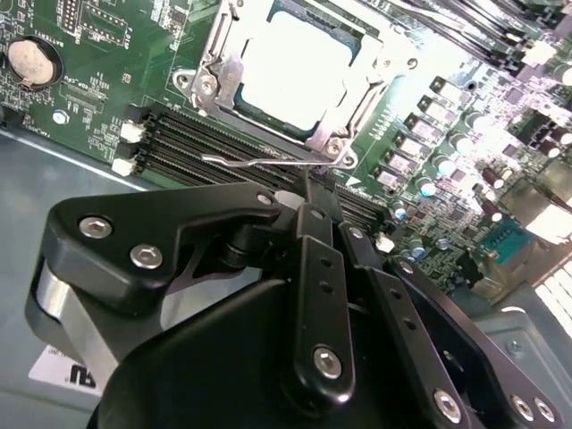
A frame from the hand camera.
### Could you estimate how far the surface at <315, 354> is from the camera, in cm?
Roughly 6.4 cm

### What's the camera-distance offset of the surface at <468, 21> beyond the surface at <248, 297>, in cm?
Roughly 7.2 cm

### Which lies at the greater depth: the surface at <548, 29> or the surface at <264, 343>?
The surface at <548, 29>

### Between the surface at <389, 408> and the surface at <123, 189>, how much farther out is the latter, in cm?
Roughly 12.3 cm

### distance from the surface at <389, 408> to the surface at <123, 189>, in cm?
Roughly 17.2 cm

